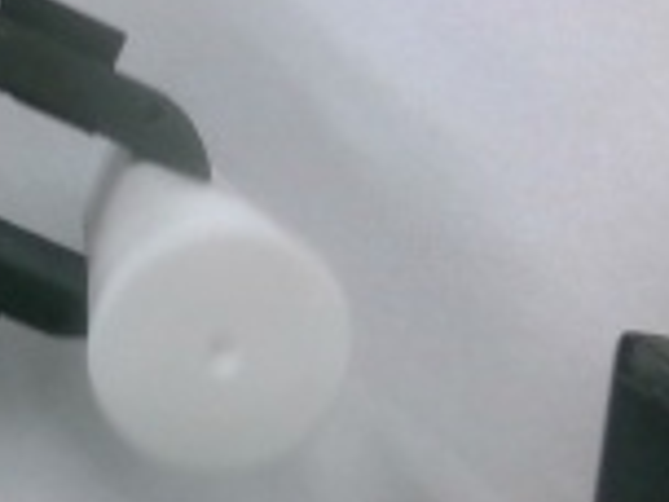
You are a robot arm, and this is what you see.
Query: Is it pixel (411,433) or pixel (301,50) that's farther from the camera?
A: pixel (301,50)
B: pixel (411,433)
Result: A
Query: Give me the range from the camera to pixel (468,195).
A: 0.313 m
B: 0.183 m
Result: B
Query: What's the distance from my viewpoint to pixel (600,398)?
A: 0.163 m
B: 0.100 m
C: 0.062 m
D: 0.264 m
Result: A
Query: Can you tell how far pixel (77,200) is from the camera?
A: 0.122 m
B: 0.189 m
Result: B
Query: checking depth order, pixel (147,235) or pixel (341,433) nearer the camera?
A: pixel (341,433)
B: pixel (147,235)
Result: B
